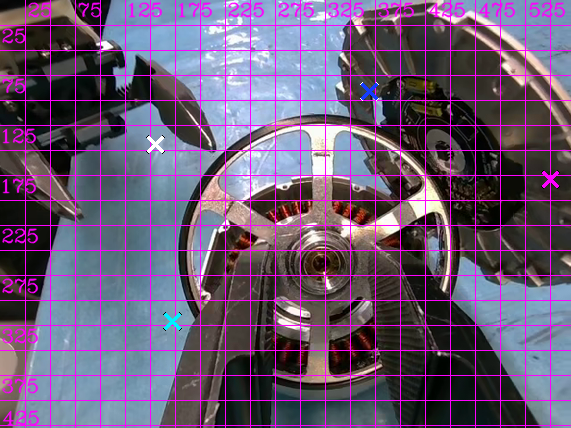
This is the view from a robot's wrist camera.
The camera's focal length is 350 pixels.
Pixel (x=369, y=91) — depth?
about 128 millimeters
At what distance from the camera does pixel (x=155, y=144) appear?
about 264 millimeters
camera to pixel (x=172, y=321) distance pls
about 177 millimeters
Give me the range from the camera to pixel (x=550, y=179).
about 85 millimeters
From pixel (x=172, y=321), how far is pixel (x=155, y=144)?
about 144 millimeters
